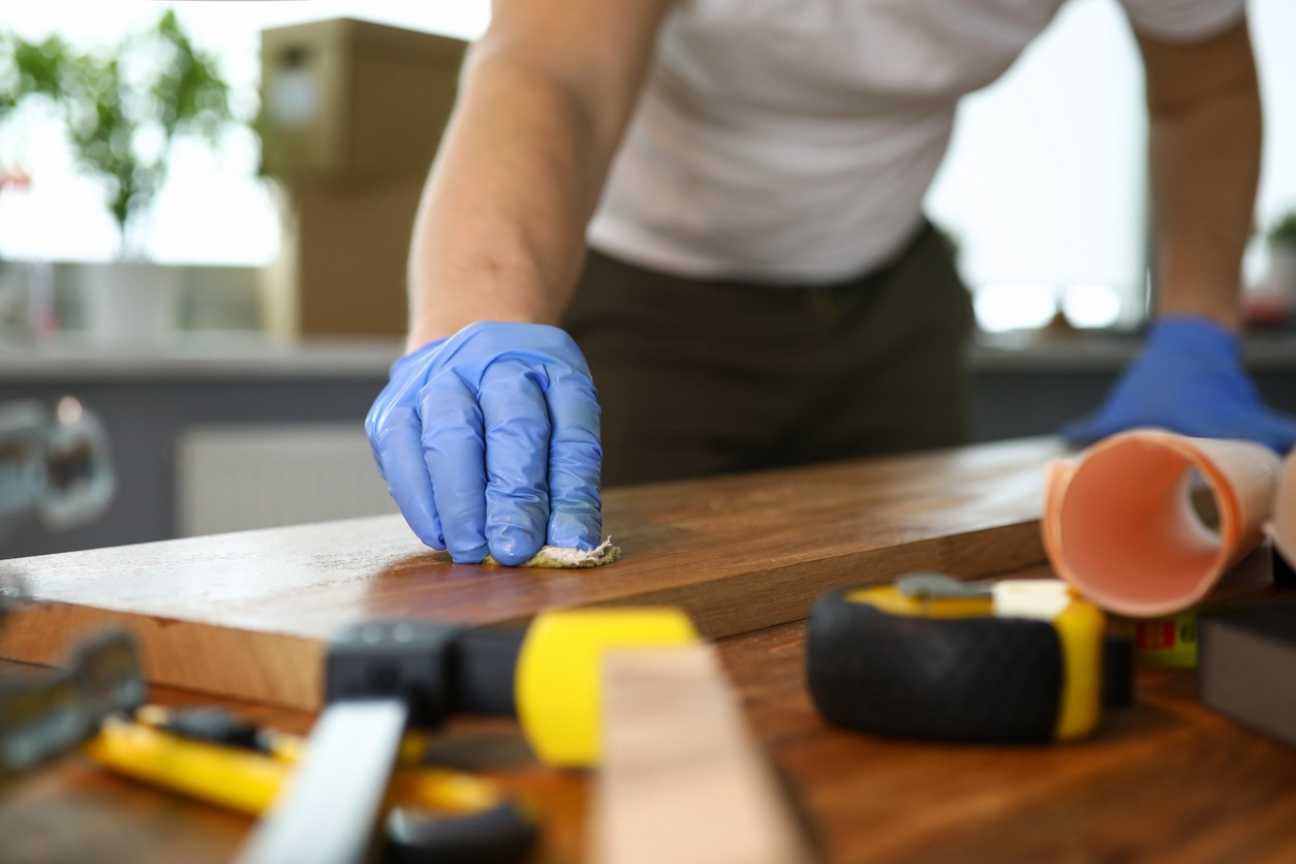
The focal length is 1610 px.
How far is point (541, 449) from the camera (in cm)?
69.5
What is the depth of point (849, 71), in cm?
98.5
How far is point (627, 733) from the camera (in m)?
0.471
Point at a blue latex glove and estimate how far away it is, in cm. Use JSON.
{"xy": [491, 443], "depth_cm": 69.4}
